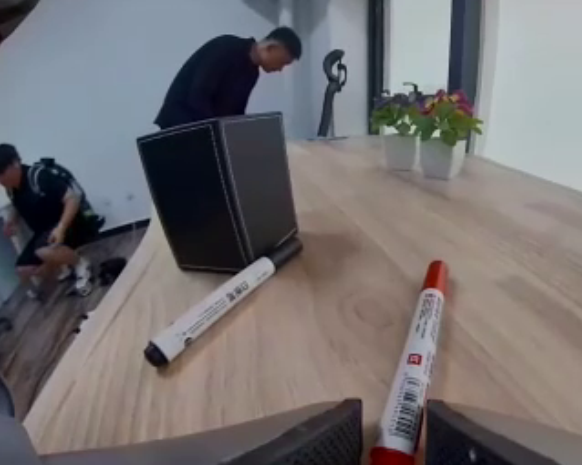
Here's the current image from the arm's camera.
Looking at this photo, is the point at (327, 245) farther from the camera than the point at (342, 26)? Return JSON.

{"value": false}

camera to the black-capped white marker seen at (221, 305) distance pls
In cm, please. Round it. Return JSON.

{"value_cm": 18}

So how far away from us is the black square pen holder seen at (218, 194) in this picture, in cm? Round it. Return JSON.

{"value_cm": 21}

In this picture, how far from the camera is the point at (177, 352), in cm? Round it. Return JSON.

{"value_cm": 16}

